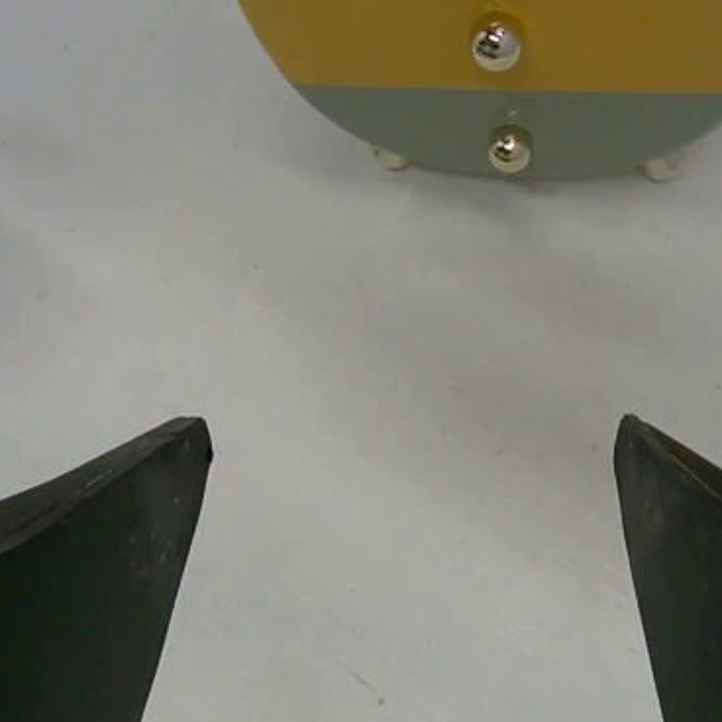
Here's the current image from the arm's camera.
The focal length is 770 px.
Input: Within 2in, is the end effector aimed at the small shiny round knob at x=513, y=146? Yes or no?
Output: No.
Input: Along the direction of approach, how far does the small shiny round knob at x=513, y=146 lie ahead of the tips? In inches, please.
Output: Around 9.1in to go.
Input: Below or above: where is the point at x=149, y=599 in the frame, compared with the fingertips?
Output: The point at x=149, y=599 appears below the fingertips in the frame.
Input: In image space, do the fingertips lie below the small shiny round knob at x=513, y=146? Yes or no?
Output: Yes.
